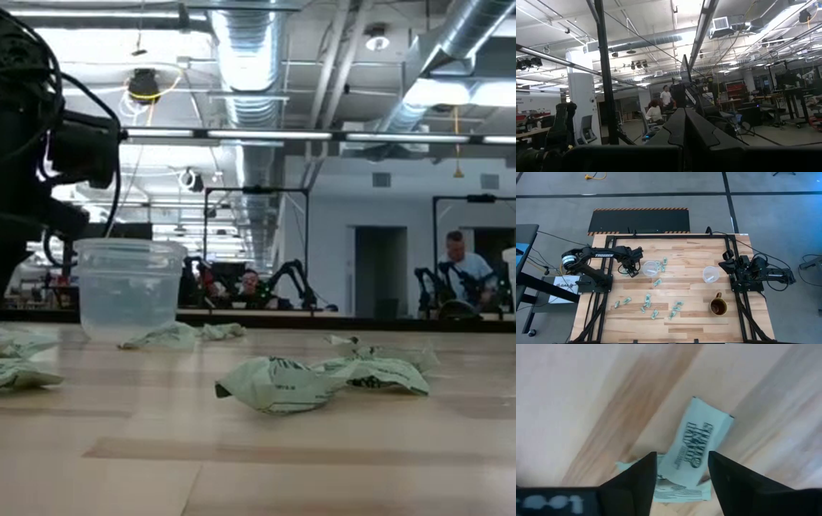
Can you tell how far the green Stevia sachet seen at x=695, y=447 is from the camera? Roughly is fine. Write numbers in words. Eleven centimetres.
